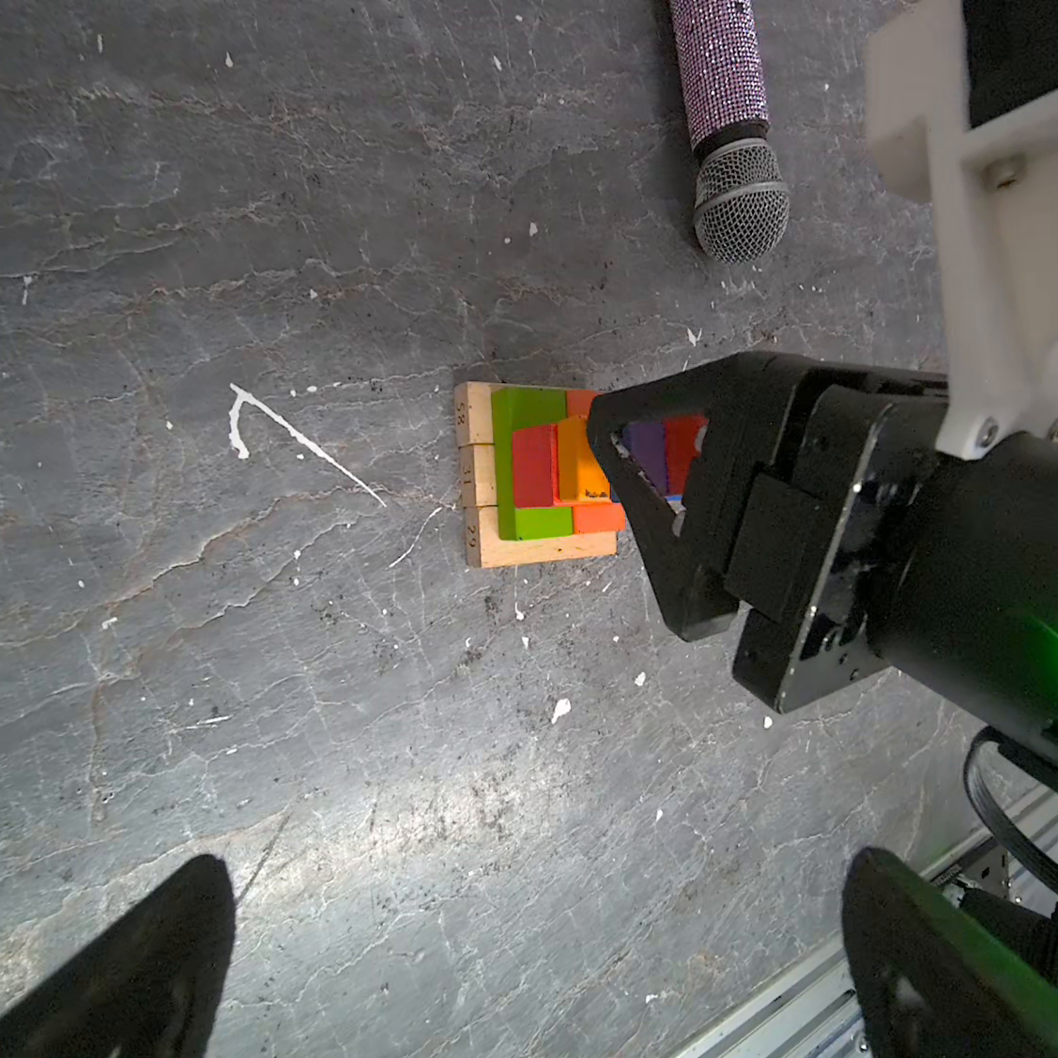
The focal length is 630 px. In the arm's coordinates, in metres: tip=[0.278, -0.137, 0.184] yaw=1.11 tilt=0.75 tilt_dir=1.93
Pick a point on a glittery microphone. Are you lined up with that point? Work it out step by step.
Glittery microphone: at (740, 190)
Where the gripper would land, going straight down: (291, 699)
Error right in the picture ≈ 0.201 m
Error up in the picture ≈ 0.226 m
Picture right, in the arm's axes = (cos(yaw), sin(yaw)) = (cos(1.11), sin(1.11)) = (0.445, 0.896)
Picture up, in the arm's axes = (-sin(yaw), cos(yaw)) = (-0.896, 0.445)
Move = error right × picture right + error up × picture up = 0.201 × (0.445, 0.896) + 0.226 × (-0.896, 0.445) = (-0.113, 0.281) m
Goal = tip + move = (0.278, -0.137) + (-0.113, 0.281) = (0.165, 0.144) m
Length of the move = √((-0.113)² + 0.281²) = 0.303 m
Lined up (within 0.02 m)? 0.303 ≥ 0.02, so no
